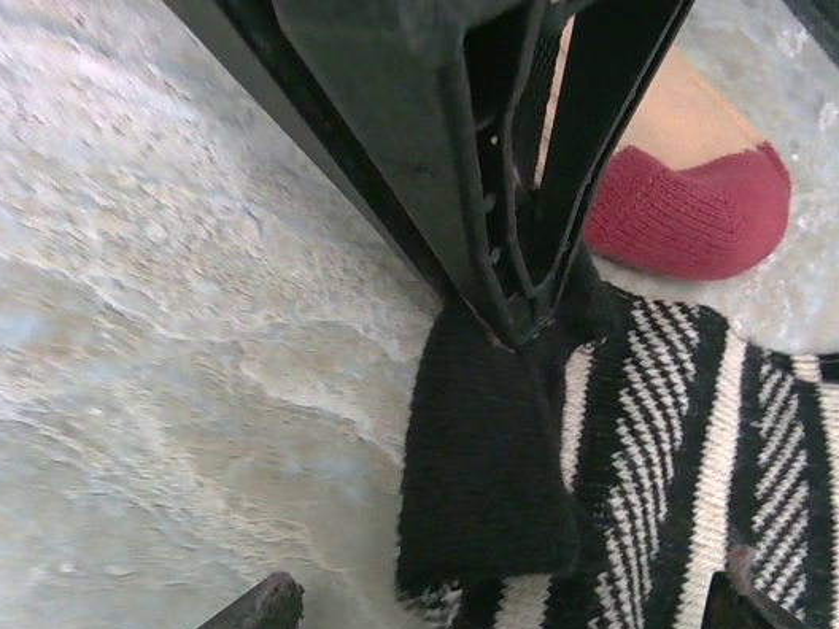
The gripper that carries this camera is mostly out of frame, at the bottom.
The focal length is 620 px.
1. Looking at the image, does the sock @ <587, 475> sit to the right of the end effector?
Yes.
